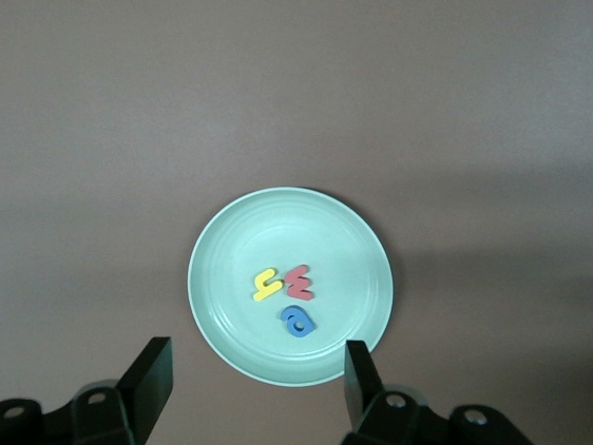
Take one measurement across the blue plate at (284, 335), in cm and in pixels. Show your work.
Actual span ≈ 19.9 cm
Opposite edges: (214, 349), (364, 221)
Apparent span = √((364 − 214)² + (349 − 221)²) = 197 px
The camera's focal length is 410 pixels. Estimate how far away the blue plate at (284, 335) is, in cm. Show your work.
Depth = focal length × actual span ÷ apparent span = 410 × 19.9 ÷ 197 = 41.4 cm
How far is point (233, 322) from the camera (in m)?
0.430
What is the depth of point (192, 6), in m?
0.399
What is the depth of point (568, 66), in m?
0.359
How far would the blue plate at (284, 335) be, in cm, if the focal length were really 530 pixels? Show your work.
Depth = focal length × actual span ÷ apparent span = 530 × 19.9 ÷ 197 = 53.5 cm
